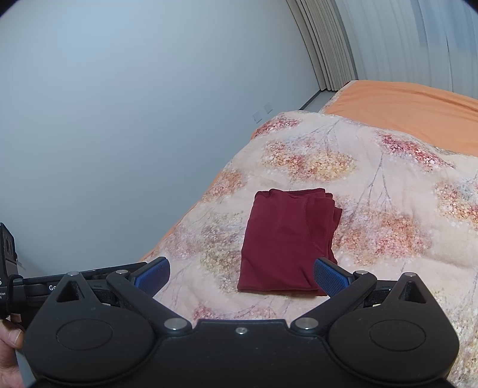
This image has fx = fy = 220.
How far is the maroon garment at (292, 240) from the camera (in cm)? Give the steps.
Real size ≈ 19.4 cm
Endpoints: (244, 236), (331, 244)
Apparent size = sqrt((331 - 244)^2 + (244 - 236)^2) = 87 px
Depth = focal length * real size / apparent size = 220 * 19.4 / 87 = 49.1 cm
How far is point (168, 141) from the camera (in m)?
1.39
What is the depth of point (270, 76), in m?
1.79
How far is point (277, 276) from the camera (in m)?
0.41
